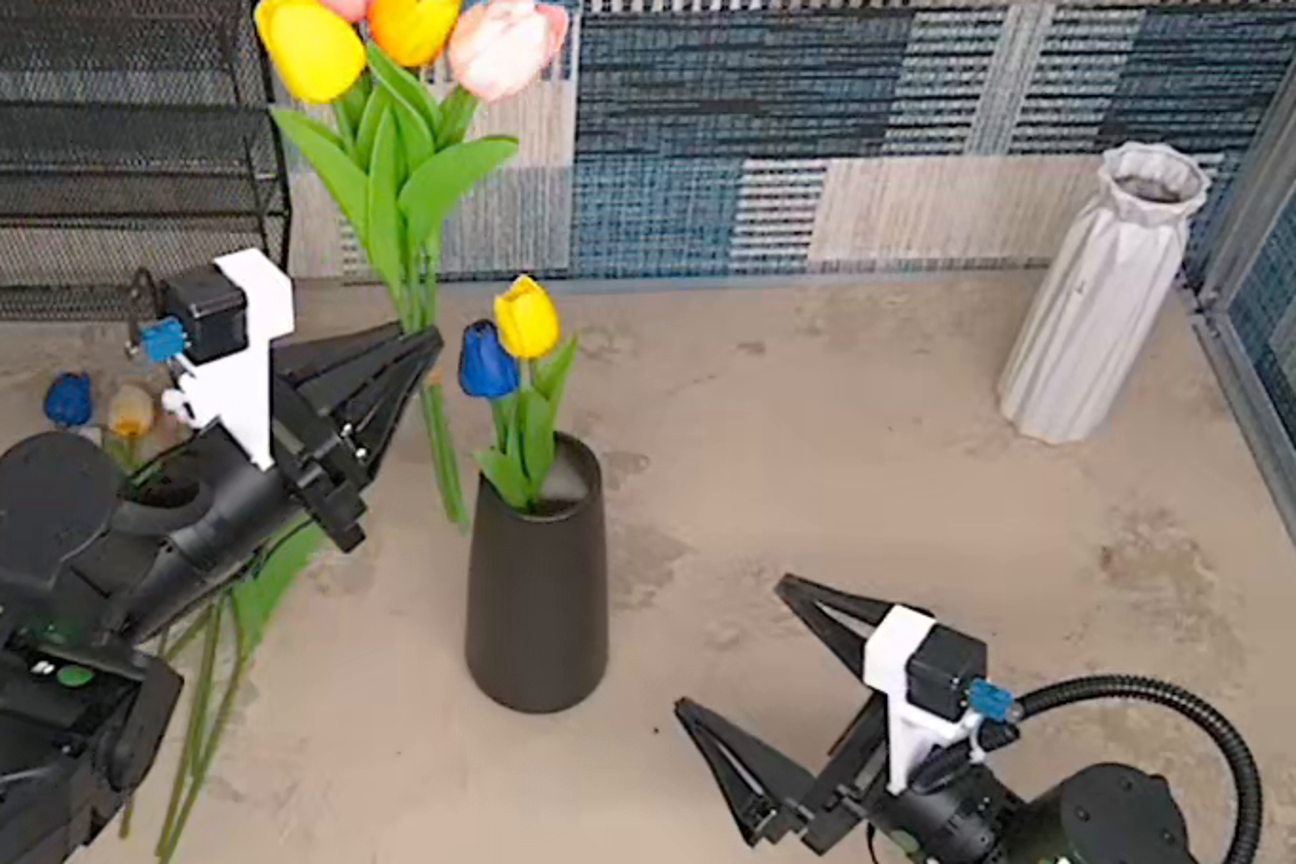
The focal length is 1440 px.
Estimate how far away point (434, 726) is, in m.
0.97
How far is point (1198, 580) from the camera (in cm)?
105.5
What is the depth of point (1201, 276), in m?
1.28
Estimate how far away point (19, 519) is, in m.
0.57
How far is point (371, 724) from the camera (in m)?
0.98
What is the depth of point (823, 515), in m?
1.08
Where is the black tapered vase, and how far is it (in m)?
(536, 589), 0.913 m
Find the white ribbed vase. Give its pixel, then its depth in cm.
(1080, 340), 105.0 cm
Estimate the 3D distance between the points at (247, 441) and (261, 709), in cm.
40.3
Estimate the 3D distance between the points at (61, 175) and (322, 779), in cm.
54.3
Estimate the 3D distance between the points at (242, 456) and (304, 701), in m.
0.38
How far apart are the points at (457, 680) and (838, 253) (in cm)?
54.8
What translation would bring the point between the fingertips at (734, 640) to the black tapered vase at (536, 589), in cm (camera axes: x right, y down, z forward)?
-9.8, -1.0, 15.4
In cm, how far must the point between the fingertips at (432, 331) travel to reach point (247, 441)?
11.1
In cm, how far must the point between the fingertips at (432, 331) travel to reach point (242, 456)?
11.2
